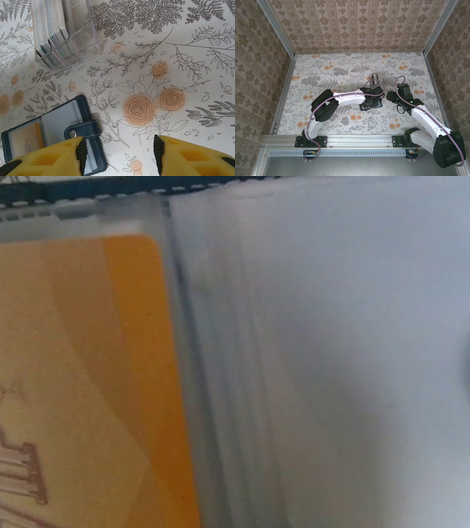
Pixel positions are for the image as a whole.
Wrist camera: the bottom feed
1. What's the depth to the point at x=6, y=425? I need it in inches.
Approx. 3 in
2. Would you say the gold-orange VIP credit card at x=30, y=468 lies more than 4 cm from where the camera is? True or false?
True
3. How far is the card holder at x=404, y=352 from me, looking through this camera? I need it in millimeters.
Approx. 90 mm
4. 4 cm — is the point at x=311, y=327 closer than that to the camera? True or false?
False
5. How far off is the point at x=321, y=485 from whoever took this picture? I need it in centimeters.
Approx. 9 cm
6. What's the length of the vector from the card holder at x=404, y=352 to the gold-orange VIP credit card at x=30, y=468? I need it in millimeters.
Approx. 66 mm
